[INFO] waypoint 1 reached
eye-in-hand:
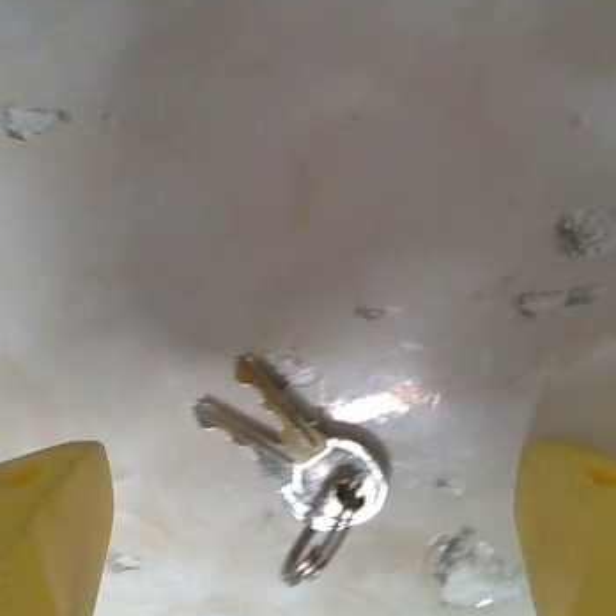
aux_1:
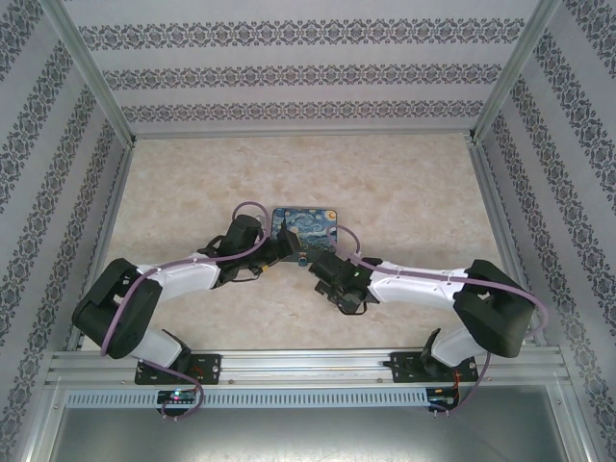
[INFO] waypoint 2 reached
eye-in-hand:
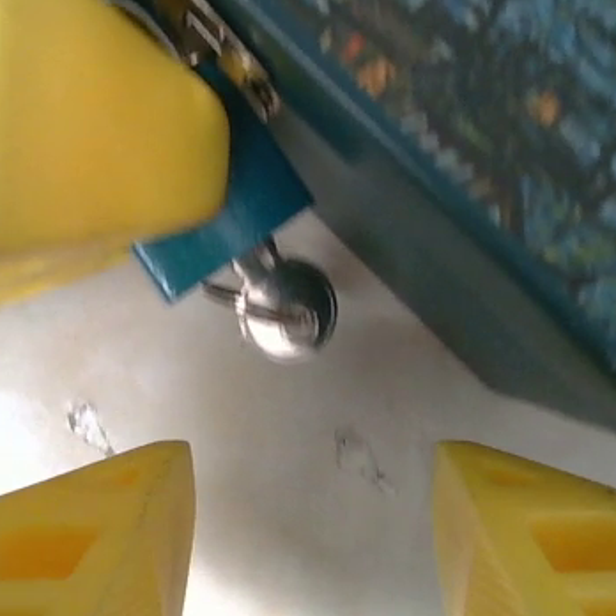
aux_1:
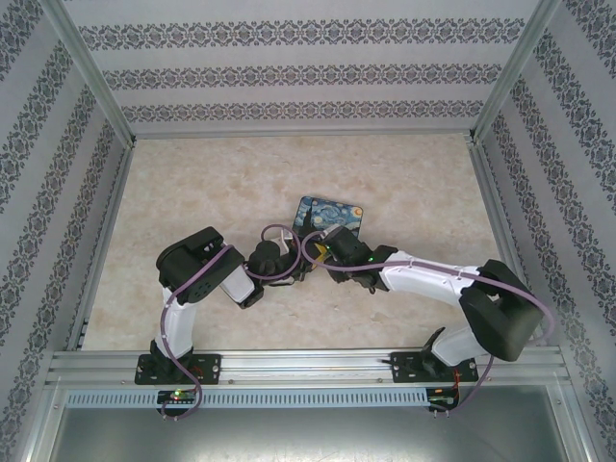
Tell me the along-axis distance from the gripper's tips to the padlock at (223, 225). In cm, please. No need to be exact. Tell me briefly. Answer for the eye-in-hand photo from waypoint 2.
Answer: Roughly 1 cm.
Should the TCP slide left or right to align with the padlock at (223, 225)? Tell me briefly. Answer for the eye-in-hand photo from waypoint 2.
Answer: Left.
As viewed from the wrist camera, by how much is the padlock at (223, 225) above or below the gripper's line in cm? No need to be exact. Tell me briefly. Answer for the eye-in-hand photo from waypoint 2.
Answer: About 3 cm up.
